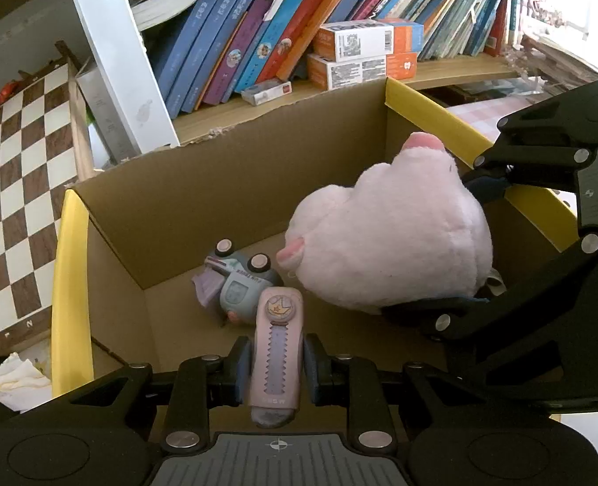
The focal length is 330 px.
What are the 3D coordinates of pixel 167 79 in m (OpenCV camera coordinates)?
(-0.149, -0.193, 0.328)

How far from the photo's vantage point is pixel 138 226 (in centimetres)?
20.7

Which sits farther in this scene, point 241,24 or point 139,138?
point 241,24

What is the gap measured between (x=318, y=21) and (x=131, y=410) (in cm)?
41.2

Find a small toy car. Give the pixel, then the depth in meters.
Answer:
(234, 285), 0.202 meters

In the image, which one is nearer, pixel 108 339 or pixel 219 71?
pixel 108 339

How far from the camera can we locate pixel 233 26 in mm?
316

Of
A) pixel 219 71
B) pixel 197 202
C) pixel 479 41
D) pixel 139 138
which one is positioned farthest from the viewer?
pixel 479 41

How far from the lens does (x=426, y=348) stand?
206 millimetres

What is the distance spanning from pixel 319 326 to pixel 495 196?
14.2 cm

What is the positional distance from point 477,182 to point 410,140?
0.04 metres

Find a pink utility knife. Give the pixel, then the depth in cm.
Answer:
(276, 347), 14.4 cm

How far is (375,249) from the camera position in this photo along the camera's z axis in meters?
0.13

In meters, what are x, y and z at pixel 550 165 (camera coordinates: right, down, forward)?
(0.099, -0.032, 0.099)

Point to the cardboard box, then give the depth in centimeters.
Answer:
(190, 205), 21.5 centimeters

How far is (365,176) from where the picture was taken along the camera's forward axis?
0.15m

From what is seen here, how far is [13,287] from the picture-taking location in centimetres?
19.1

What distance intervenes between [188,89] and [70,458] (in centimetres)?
38.7

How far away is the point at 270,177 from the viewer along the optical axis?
22.7 centimetres

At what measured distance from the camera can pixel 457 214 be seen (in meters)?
0.12
